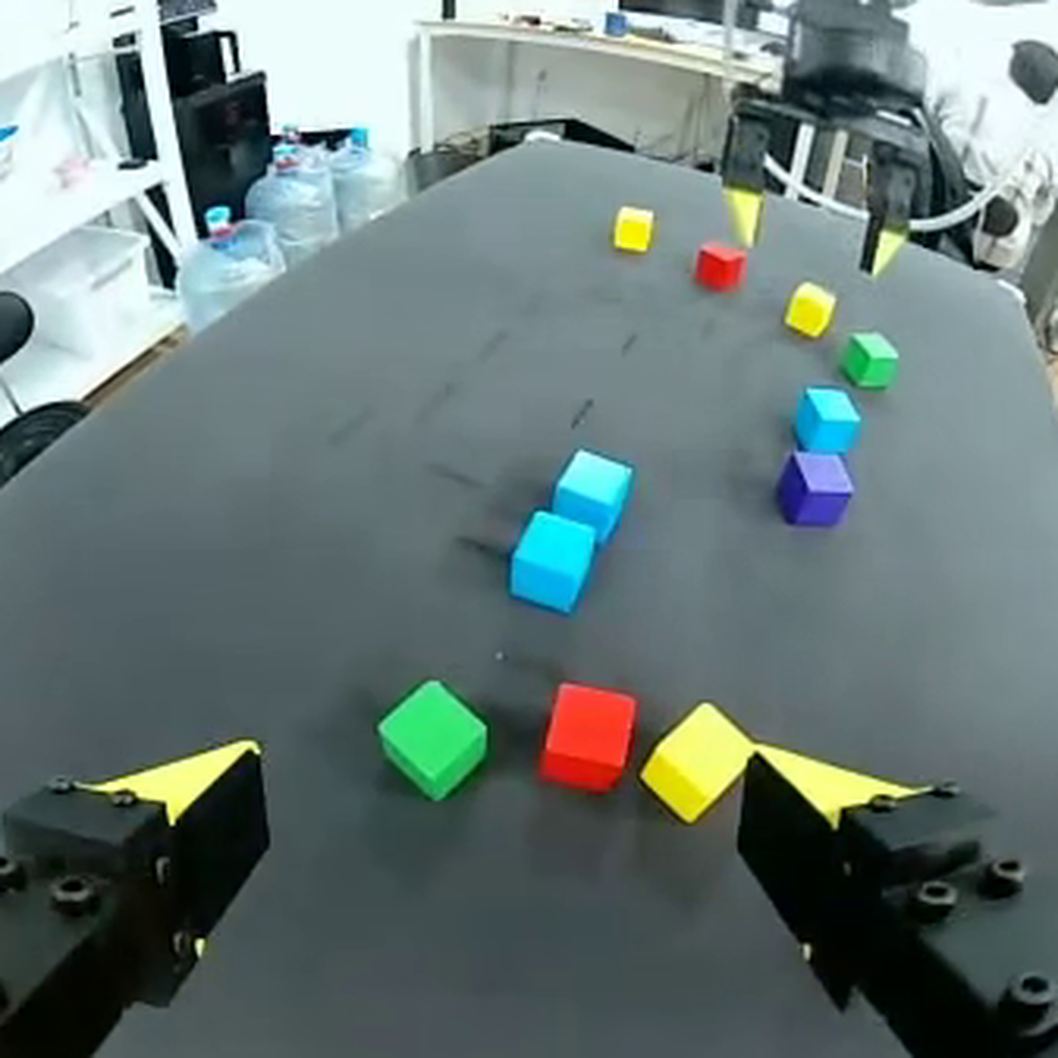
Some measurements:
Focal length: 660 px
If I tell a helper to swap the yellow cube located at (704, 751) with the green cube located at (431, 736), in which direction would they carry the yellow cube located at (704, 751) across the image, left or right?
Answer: Left.
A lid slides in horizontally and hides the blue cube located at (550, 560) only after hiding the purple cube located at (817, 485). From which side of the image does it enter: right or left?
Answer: Right.
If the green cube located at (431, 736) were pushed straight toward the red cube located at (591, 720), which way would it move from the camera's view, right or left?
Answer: Right.
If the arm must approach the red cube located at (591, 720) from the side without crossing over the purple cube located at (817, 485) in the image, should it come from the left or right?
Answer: Left.
